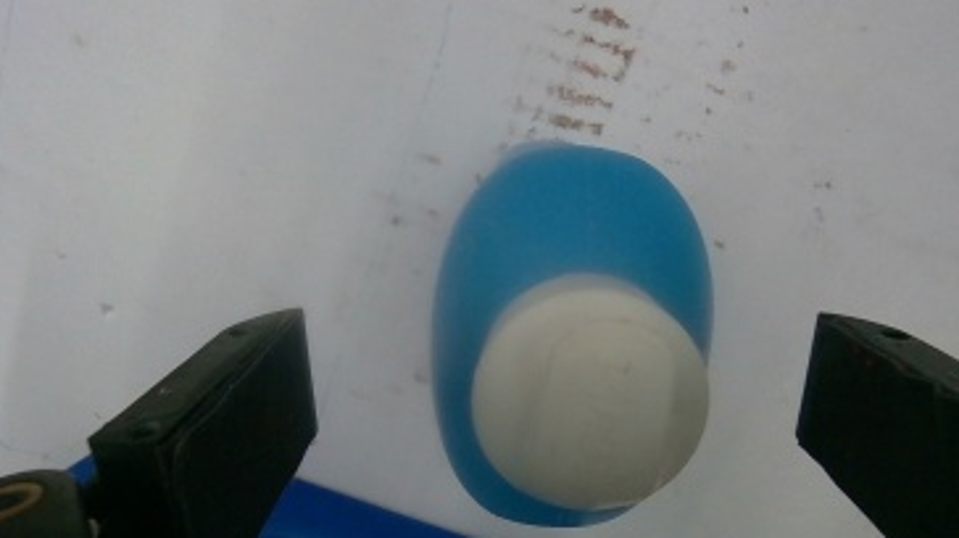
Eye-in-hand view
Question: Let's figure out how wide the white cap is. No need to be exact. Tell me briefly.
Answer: 32 millimetres or so.

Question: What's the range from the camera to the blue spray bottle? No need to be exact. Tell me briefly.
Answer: 72 millimetres, roughly.

